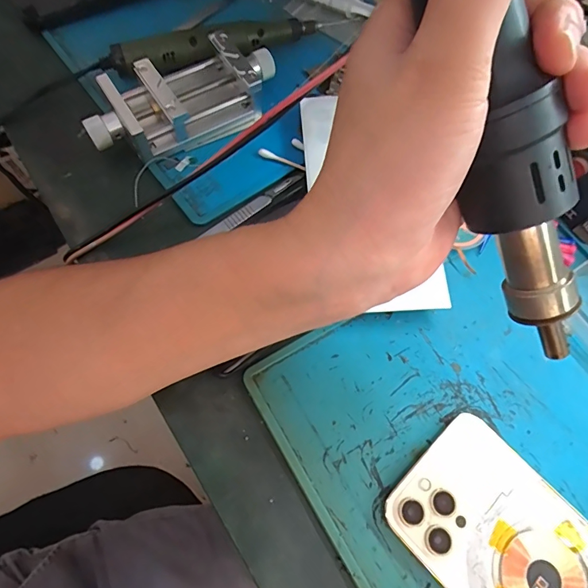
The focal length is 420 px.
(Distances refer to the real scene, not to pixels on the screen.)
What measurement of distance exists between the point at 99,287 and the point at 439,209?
0.146 metres

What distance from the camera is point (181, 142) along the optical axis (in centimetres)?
29.0

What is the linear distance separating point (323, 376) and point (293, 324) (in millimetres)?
86

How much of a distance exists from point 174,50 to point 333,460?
0.296 metres

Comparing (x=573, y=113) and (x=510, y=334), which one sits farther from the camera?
(x=510, y=334)

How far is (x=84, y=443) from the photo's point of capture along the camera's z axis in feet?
3.019

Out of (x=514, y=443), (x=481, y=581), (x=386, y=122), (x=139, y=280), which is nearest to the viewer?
(x=386, y=122)

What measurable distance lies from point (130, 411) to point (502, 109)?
92.0 centimetres

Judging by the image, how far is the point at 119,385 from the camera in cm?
20.3

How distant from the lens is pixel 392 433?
0.784ft

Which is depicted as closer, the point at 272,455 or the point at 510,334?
the point at 272,455

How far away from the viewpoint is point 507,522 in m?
0.218

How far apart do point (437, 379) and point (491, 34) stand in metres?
0.186

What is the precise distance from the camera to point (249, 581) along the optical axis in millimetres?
392

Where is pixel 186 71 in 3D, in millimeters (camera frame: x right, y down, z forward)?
(-78, -161, 304)

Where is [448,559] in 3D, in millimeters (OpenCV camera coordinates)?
(77, 133, 209)

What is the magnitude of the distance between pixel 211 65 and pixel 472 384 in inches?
11.20

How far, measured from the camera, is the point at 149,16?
0.368 metres

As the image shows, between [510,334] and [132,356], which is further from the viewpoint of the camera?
[510,334]

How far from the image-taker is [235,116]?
0.306 m

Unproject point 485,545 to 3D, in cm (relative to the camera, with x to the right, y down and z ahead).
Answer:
(9.8, 12.8, 21.3)

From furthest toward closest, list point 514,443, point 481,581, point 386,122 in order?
point 514,443 > point 481,581 > point 386,122

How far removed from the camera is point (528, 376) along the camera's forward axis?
25.7cm
